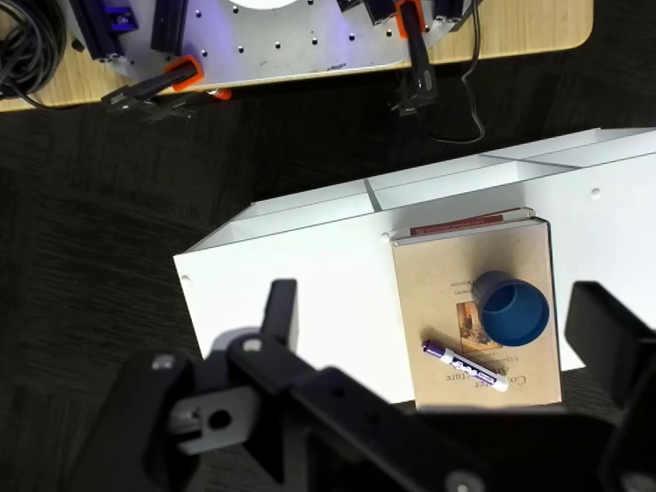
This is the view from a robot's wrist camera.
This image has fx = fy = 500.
The point at x=552, y=352 is at a depth of sixty-four centimetres.
From the blue cup seen at x=513, y=311 to the point at x=274, y=140 it is eighty-six centimetres.
The blue cup seen at x=513, y=311 has a depth from the camera of sixty-one centimetres.
The real-world distance between the point at x=552, y=352 and the point at x=412, y=273 is approximately twenty-one centimetres.
The camera sees the point at x=547, y=109 at a depth of one hundred twenty-six centimetres.
Measured from the camera, the point at x=274, y=140 is one hundred thirty centimetres away.
The camera sees the point at x=412, y=273 at a depth of sixty-three centimetres.
The depth of the point at x=544, y=160 is ninety-three centimetres.
